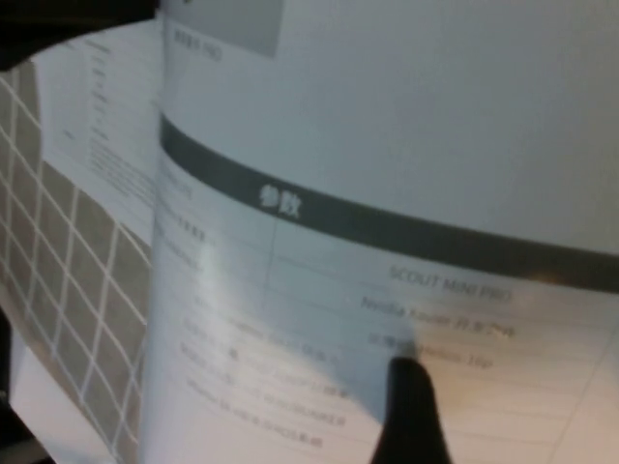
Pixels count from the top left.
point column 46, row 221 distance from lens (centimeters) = 42.1
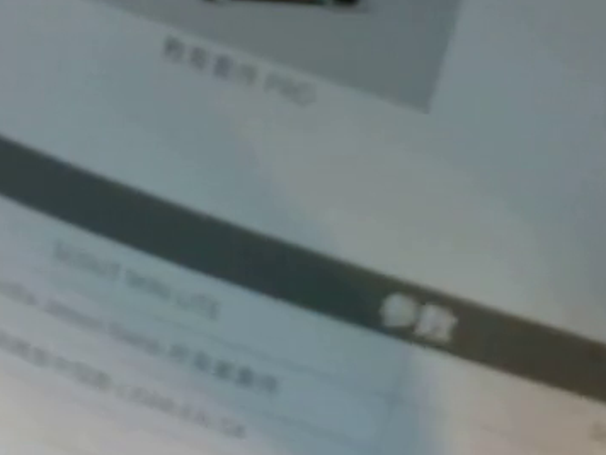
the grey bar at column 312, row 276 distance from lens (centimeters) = 13.7
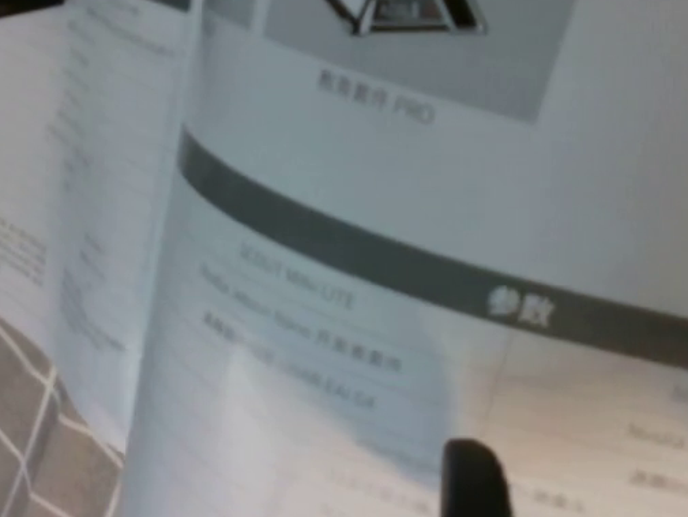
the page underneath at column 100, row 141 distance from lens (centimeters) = 24.4
